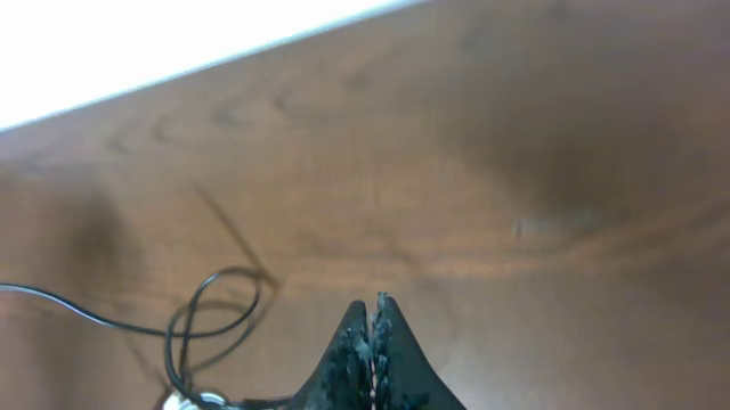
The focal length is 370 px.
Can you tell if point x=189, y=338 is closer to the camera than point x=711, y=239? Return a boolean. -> false
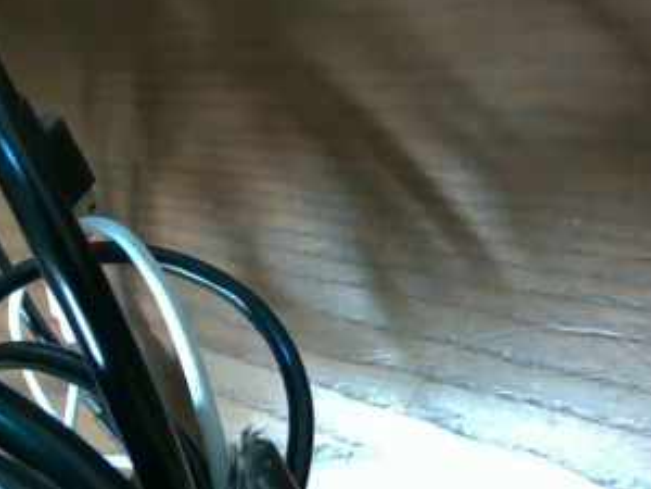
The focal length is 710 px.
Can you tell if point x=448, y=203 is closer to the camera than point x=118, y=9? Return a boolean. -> true
